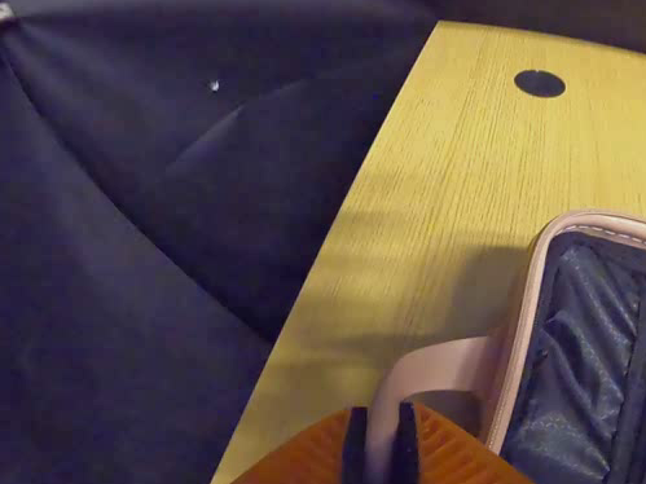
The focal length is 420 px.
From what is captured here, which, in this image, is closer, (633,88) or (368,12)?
(633,88)

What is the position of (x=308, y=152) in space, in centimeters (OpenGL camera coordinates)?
(-2.0, 13.3, -52.9)

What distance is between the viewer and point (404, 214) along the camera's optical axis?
1.025ft

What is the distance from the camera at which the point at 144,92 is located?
38.9 cm

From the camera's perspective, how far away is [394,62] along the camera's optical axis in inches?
19.39

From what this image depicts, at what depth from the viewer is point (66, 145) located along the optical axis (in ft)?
1.138

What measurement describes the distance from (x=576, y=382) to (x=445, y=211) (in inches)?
6.97

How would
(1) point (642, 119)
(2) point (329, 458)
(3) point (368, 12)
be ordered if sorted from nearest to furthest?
(2) point (329, 458)
(1) point (642, 119)
(3) point (368, 12)

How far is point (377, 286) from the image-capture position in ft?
0.927

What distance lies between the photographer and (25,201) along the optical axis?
0.324 m

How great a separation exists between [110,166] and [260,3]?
261mm

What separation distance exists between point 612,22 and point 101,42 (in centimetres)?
56.6

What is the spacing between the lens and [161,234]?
0.451 metres

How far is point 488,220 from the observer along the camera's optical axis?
0.954ft

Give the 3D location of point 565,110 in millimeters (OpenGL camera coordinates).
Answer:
(235, 146, -337)

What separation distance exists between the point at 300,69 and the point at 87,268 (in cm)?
36.0

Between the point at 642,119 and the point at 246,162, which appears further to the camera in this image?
the point at 246,162

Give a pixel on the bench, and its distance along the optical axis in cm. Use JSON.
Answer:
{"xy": [590, 149], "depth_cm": 30.6}
